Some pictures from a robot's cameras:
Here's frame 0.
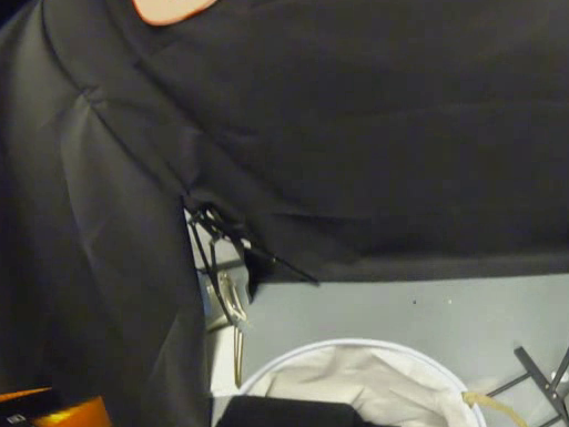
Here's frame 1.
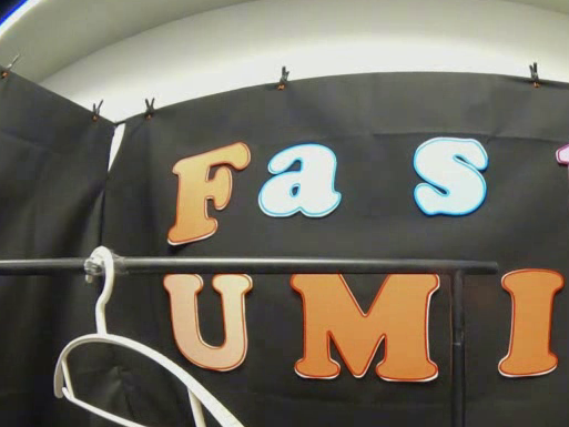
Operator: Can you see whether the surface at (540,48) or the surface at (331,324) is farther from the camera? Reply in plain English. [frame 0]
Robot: The more distant is the surface at (331,324).
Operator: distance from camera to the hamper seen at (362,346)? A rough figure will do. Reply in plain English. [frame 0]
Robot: The depth is 22 inches.
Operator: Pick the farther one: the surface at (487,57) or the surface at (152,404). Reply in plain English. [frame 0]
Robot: My answer is the surface at (152,404).
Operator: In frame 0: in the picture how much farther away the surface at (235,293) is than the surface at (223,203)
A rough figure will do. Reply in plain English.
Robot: I'd say 10 inches.
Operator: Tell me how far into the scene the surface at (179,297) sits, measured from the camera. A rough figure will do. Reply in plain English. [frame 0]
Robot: The surface at (179,297) sits about 48 inches away.
